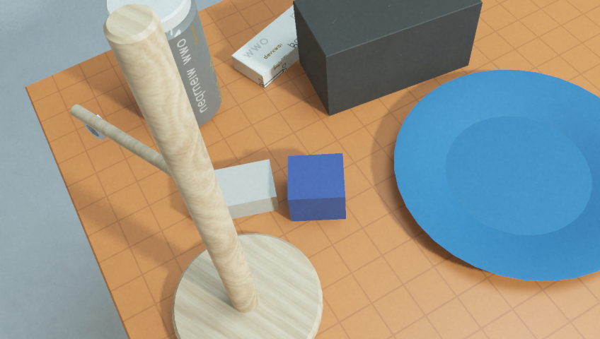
Has the box near (269,51) got more than 470 mm of space between it and the camera? Write 1 for yes and 0 for no.
=> 1
Can you measure the block near (316,187) to the plate near (506,173) (mm)?
=> 185
Estimate how far from the lens the plate near (506,173) is. In mm, please.
=> 575
Is the camera closer to the block near (316,187) than to pixel (68,238)? Write 1 for yes and 0 for no.
=> 1
